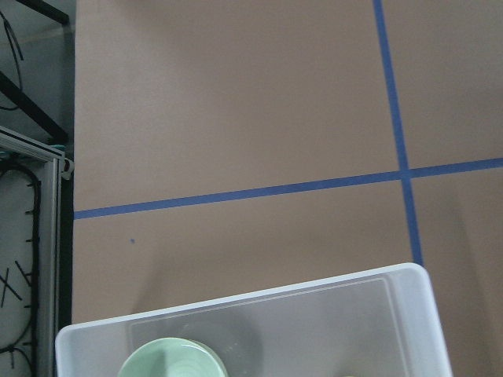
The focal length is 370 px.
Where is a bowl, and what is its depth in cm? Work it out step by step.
Pixel: (169, 360)
Opposite edges: (129, 357), (218, 357)
Size in the image = 218 − 129 = 89 px
Real size ≈ 9.2 cm
Distance = focal length × real size ÷ size in the image = 370 × 9.2 ÷ 89 = 38.2 cm
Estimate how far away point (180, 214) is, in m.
0.427
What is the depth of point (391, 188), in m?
0.400
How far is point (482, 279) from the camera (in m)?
0.372
